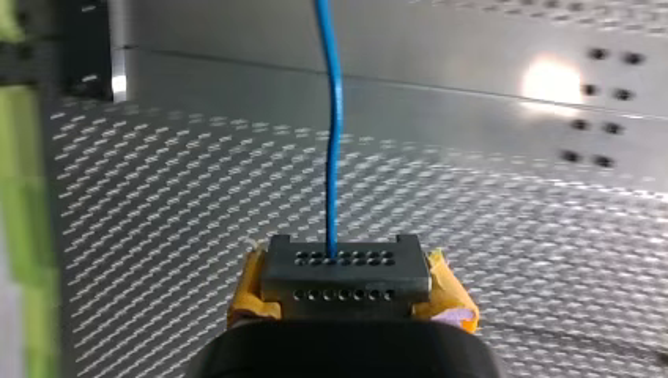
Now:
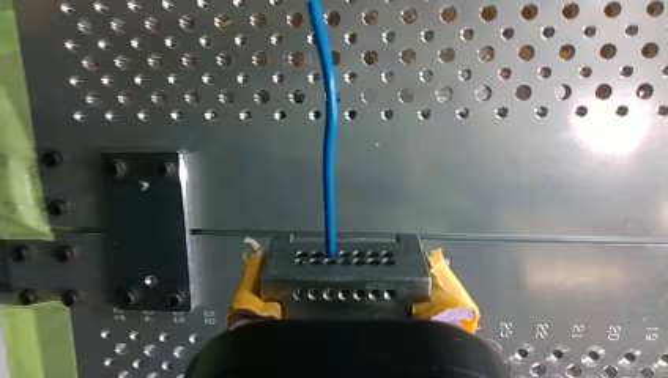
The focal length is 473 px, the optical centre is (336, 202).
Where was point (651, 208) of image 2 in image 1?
[411, 65]
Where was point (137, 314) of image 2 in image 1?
[79, 103]
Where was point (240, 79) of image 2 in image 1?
out of view
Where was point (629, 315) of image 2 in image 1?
[394, 134]
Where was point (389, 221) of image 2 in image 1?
[253, 55]
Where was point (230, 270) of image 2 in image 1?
[146, 78]
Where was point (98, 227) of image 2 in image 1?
[55, 36]
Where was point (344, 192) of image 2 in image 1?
[225, 31]
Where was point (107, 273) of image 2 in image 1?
[60, 71]
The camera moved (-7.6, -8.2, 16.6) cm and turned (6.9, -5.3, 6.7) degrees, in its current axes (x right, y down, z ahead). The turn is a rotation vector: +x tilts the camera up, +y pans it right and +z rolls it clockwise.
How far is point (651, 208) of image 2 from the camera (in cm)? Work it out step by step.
In image 1: (411, 65)
Lens distortion: small
Without the rotation = (411, 65) rotated by (-6.9, 5.3, -6.7) degrees = (441, 113)
Disparity in x = 441 - 651 = -210 px
Pixels from centre = 441 - 336 = 105 px
Depth = (focal length * move right - pixels from centre * move ahead) / disparity = (473 * (-7.6) - 105 * 16.6) / (-210) = (-3594.8 - 1743) / (-210) = -5337.8 / (-210) = 25.4 cm
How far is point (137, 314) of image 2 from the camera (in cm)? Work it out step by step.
In image 1: (79, 103)
Lens distortion: small
Without the rotation = (79, 103) rotated by (-6.9, 5.3, -6.7) degrees = (130, 190)
Disparity in y = 190 - 314 = -124 px
Pixels from centre = 190 - 202 = -12 px
Depth = (focal length * move down - pixels from centre * move ahead) / disparity = (473 * (-8.2) - (-12) * 16.6) / (-124) = (-3878.6 - (-199.2)) / (-124) = -3679.4 / (-124) = 29.7 cm
